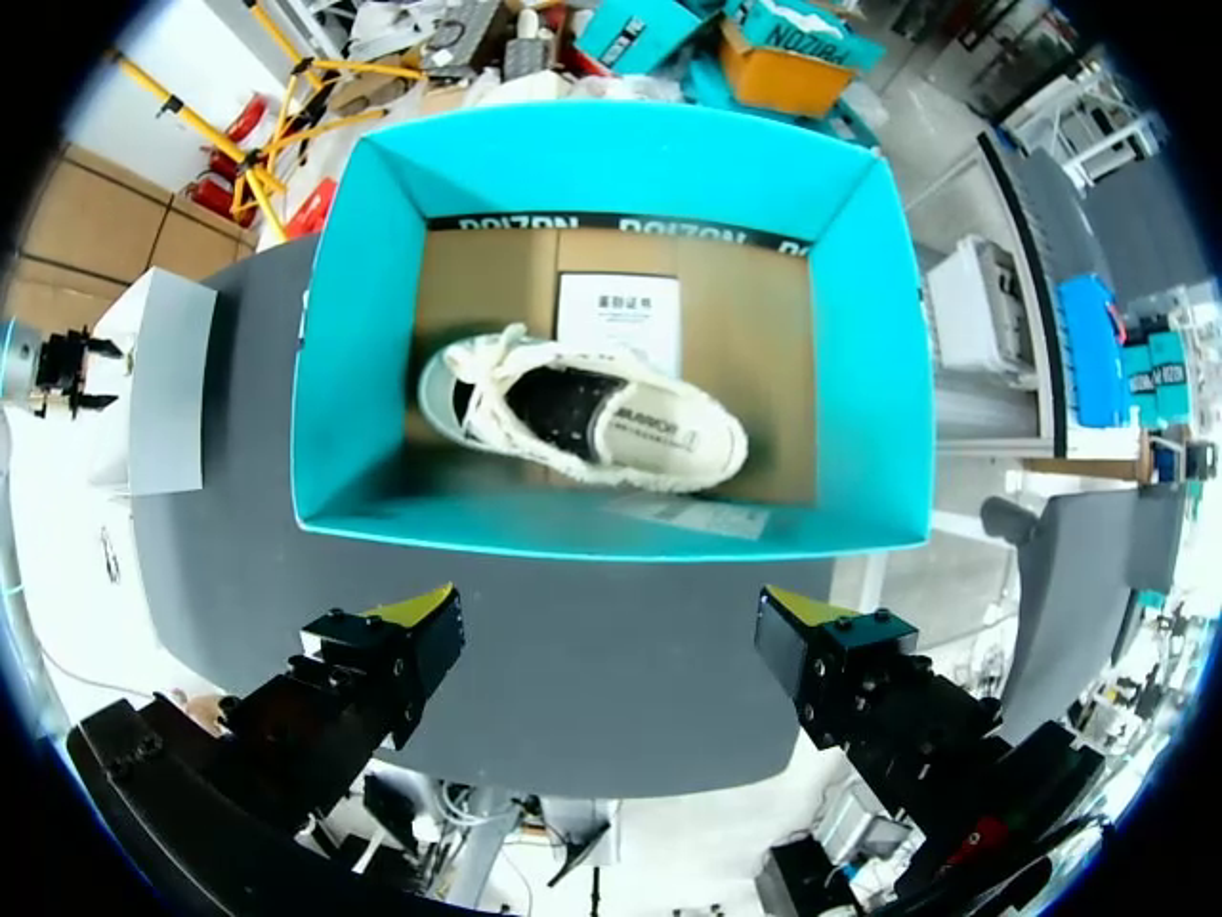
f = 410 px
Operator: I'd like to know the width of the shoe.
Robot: 8.2 cm
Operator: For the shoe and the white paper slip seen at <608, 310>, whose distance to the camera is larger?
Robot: the white paper slip
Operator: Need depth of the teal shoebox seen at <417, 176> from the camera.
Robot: 25.0 cm
